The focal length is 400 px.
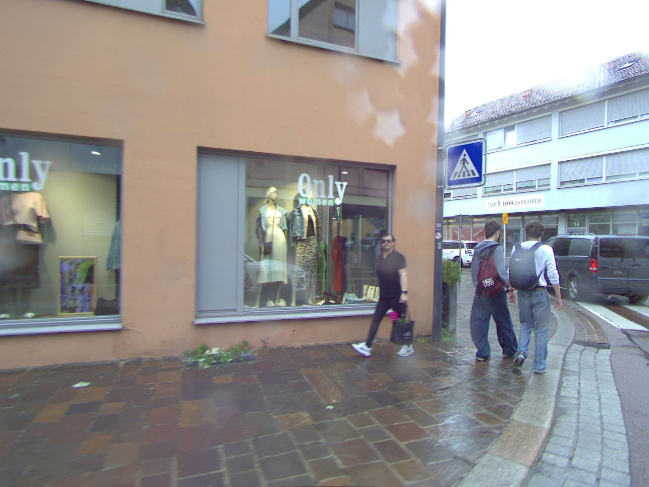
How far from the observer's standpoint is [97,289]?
555cm

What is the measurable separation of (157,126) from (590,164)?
893 inches

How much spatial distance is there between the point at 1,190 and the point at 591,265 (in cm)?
1252

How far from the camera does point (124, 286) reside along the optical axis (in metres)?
4.97

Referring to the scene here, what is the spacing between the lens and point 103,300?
17.5ft

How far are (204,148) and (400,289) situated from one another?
3189 mm

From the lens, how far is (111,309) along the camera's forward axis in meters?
5.06

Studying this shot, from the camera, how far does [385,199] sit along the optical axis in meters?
6.47

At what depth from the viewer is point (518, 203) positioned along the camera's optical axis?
952 inches

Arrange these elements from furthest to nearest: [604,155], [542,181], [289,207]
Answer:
[542,181], [604,155], [289,207]

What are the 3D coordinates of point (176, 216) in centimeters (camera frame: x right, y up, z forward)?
(-190, 34, 519)

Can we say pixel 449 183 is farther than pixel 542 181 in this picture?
No

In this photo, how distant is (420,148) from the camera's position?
6.39 metres

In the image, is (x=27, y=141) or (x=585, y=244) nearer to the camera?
(x=27, y=141)

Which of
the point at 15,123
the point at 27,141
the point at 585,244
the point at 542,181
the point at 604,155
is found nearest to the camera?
the point at 15,123

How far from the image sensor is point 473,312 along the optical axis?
541 centimetres

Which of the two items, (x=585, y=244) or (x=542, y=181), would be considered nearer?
(x=585, y=244)

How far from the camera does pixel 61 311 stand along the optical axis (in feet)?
17.4

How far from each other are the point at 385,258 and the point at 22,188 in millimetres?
4773

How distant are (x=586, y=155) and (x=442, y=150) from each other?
19.6m

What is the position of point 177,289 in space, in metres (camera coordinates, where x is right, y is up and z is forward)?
(-1.90, -0.57, 5.20)

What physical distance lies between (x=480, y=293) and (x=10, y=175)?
19.5 feet

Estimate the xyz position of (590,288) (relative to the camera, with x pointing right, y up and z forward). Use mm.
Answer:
(7218, -1169, 10696)
